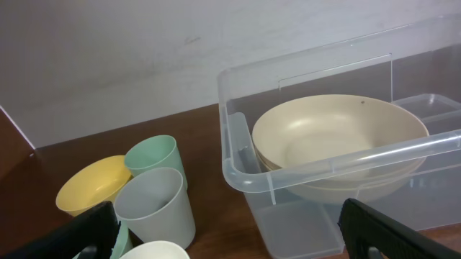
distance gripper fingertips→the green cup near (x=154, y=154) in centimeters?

roughly 29.2 cm

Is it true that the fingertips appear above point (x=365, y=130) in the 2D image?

No.

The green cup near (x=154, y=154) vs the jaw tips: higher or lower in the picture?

In the picture, the green cup near (x=154, y=154) appears higher than the jaw tips.

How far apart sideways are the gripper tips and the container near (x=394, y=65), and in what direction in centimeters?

My estimate is 27.5 cm to the right.

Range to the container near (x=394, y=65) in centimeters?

It's 39.0 cm away.

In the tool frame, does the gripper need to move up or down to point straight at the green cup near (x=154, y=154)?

Go down.

